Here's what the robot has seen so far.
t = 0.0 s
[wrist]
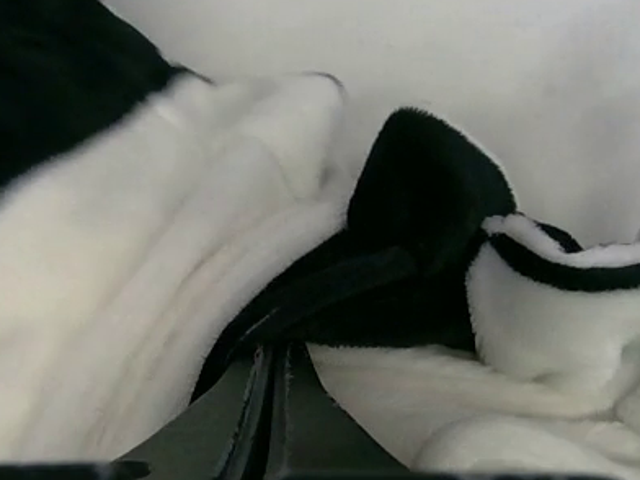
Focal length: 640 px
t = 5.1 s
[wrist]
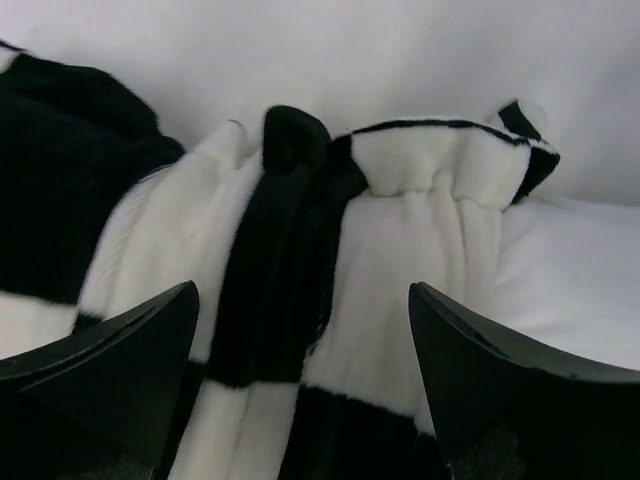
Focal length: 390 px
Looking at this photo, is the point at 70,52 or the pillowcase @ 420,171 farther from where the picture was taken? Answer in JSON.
{"value": "point at 70,52"}

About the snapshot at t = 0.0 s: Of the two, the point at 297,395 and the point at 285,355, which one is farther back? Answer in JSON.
{"value": "point at 285,355"}

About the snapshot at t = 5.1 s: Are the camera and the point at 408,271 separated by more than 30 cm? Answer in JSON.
{"value": false}

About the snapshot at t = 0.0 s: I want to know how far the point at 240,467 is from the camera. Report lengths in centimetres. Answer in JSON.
{"value_cm": 7.5}

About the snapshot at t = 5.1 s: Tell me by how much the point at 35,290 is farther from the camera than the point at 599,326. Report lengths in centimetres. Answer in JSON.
{"value_cm": 3.0}

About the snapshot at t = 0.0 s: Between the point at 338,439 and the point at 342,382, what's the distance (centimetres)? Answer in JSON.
{"value_cm": 7.6}

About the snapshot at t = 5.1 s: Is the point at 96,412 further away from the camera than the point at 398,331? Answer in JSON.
{"value": false}

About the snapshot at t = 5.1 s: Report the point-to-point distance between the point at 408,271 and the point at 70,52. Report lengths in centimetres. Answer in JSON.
{"value_cm": 34.5}

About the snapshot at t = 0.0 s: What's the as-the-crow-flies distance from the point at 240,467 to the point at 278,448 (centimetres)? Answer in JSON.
{"value_cm": 0.8}

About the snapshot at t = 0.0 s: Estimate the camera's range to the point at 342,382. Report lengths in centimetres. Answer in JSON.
{"value_cm": 15.9}

